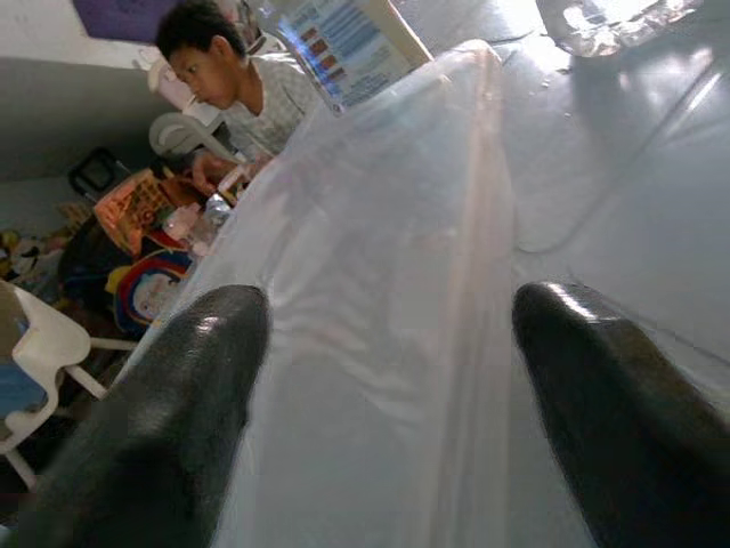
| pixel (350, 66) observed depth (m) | 0.210 |
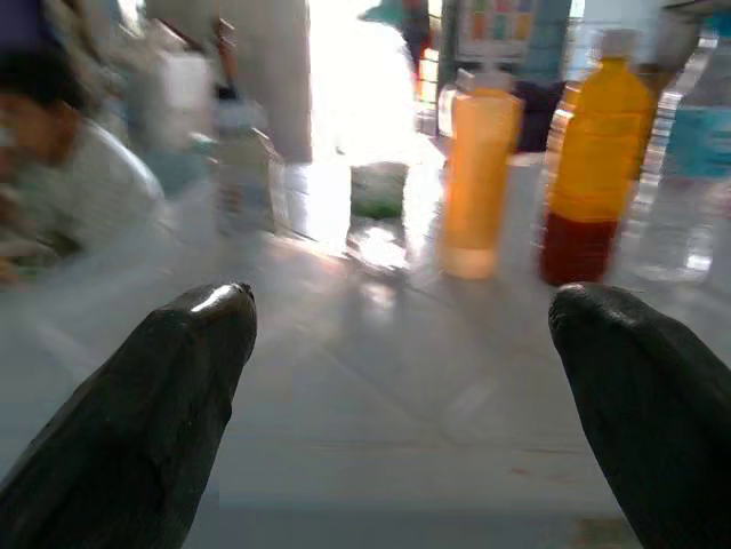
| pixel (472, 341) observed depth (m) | 0.309 |
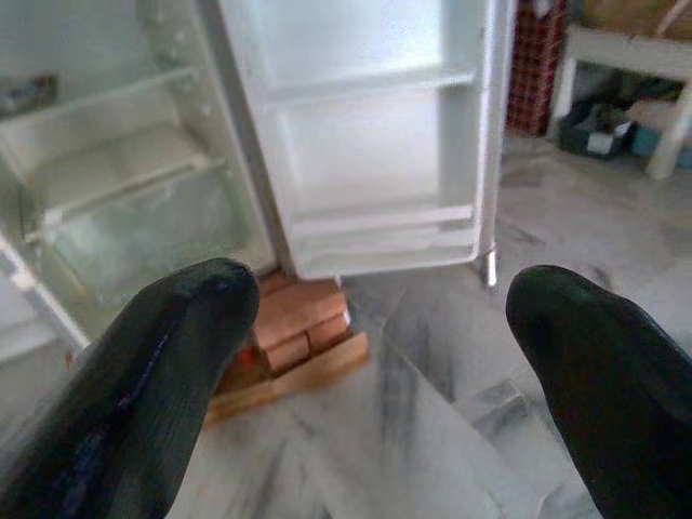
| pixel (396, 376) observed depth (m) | 0.965 |
